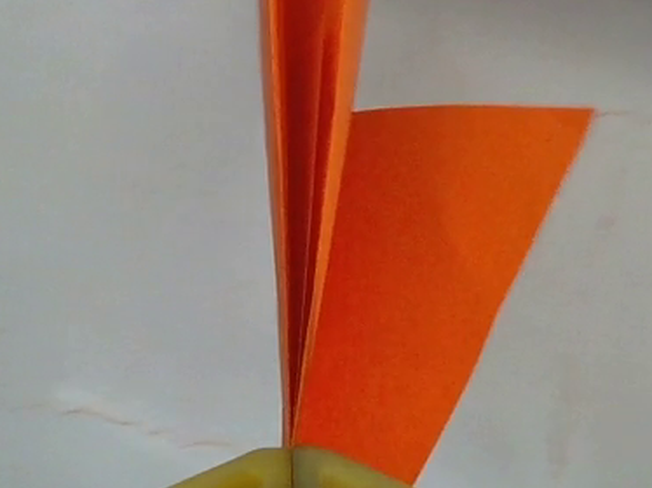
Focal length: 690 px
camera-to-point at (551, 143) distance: 23 cm
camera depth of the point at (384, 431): 23 cm
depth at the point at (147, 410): 25 cm
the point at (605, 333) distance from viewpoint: 22 cm
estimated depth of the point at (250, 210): 24 cm
